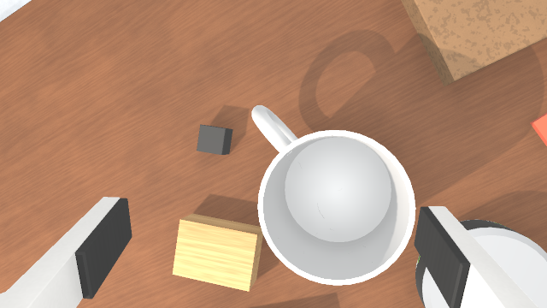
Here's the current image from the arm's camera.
From the block at (218, 251), how far is the mug at (332, 203)? Report lengths in millimetres. It comes to 94 mm.
Say the depth of the mug at (332, 203). Report lengths in millimetres. Depth: 299 mm.
How far does pixel (121, 138) lie from the point of view of this shot? Report lengths in millimetres. Looks like 333 mm.
